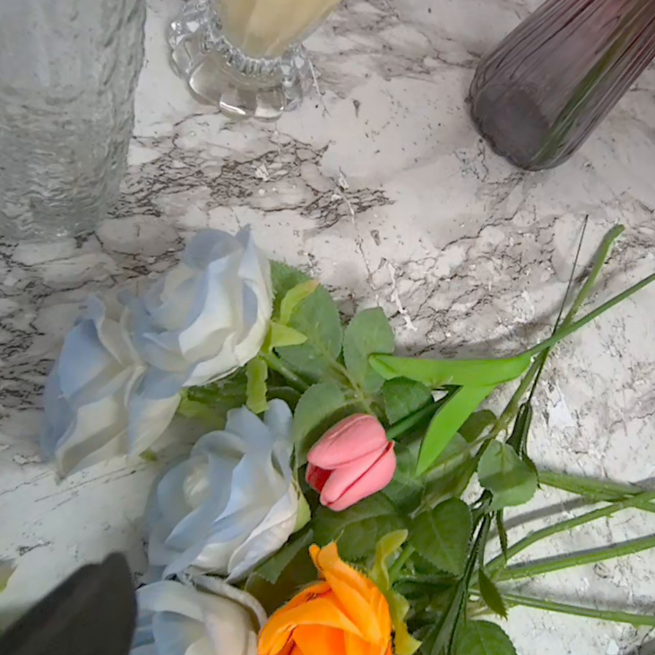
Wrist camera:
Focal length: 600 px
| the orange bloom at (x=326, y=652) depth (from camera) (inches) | 8.6 |
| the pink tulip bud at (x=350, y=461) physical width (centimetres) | 3.8 |
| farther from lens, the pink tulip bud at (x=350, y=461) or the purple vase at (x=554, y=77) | purple vase |
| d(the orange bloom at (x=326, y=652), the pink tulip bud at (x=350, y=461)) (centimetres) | 6.7 |
